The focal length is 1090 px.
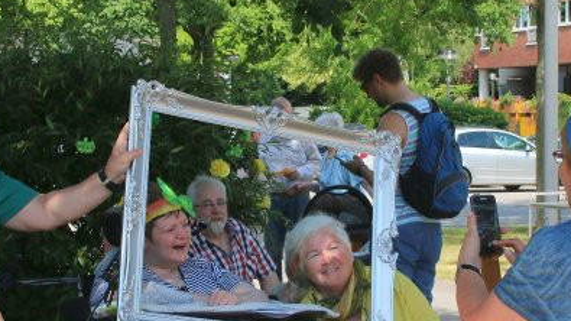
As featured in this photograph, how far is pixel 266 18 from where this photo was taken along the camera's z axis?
1063 inches

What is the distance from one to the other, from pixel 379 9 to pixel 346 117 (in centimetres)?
338

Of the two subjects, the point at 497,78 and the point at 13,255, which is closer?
the point at 13,255

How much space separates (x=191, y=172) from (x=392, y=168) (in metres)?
2.10

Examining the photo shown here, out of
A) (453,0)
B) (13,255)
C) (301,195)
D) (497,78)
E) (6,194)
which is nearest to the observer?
(6,194)

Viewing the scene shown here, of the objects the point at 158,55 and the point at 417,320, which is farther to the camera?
the point at 158,55

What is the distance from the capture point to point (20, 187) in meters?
4.15

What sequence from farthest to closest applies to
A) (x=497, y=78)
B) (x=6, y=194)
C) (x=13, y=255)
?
1. (x=497, y=78)
2. (x=13, y=255)
3. (x=6, y=194)

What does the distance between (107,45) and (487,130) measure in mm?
22365

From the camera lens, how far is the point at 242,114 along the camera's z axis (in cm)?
432

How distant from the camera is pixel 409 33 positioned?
14315mm

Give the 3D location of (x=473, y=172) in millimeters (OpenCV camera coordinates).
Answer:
(4674, 307, 27071)

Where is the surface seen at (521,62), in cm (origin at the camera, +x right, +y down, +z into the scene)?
(1156, -478, 5363)

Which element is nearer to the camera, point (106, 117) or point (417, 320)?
point (417, 320)

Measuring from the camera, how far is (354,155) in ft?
16.8

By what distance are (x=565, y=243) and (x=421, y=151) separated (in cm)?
295

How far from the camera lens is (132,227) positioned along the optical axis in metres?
4.11

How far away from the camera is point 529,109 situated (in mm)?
39064

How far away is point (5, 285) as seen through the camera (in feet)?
15.2

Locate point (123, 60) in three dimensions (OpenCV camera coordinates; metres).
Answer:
(-0.96, -0.59, 6.50)

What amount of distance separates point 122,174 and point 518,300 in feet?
5.54

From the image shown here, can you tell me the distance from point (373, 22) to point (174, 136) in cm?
847

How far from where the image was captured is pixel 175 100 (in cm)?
415
